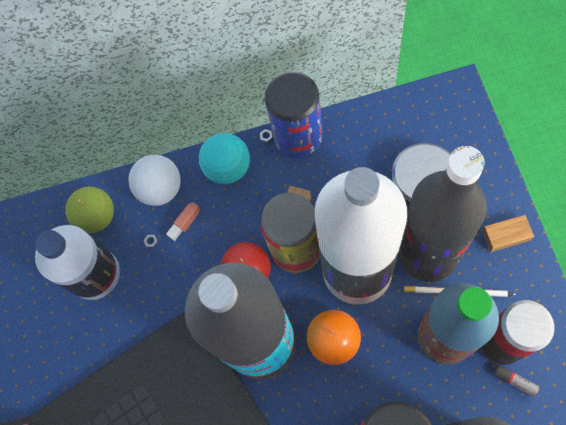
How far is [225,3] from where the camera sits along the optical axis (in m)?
1.13

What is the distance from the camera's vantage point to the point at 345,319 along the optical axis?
822 mm

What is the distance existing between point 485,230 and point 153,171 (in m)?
0.42

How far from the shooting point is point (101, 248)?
0.86 meters

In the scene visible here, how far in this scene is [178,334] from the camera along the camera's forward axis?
2.869 feet

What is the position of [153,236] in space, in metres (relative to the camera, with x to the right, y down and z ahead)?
(-0.170, 0.032, 0.921)

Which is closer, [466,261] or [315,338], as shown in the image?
[315,338]

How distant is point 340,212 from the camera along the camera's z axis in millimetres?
633

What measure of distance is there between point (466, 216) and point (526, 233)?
228 millimetres

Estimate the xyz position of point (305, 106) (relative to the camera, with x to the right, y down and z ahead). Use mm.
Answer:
(27, -126, 836)

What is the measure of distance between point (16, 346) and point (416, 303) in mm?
512

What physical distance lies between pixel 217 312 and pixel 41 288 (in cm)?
42.1

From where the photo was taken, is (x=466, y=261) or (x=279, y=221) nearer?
(x=279, y=221)

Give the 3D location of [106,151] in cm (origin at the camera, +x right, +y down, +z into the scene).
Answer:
(-37.3, -12.8, 148.7)

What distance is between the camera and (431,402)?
32.85 inches

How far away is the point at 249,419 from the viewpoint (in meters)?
0.83

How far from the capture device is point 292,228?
30.72 inches

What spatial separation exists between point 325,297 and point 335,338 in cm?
8.6

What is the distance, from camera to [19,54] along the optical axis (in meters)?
1.11

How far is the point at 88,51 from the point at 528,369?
0.82 metres
